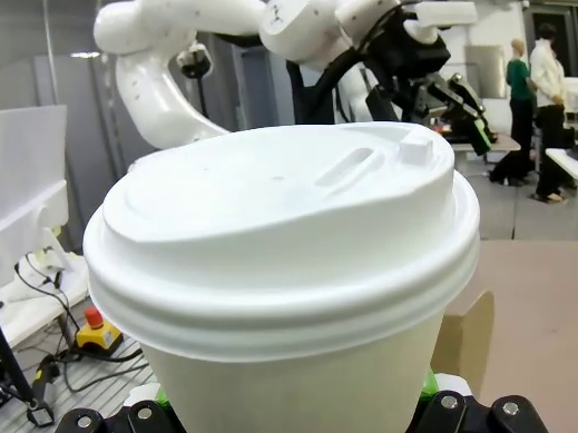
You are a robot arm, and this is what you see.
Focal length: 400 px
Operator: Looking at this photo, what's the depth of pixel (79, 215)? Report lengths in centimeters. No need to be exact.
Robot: approximately 337 cm
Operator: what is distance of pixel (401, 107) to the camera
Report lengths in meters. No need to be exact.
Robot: approximately 0.41 m
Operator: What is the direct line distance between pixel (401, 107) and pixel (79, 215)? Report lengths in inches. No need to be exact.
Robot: approximately 141 in
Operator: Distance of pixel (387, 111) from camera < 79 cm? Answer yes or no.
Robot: yes
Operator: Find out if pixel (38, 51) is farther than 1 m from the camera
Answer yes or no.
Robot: yes
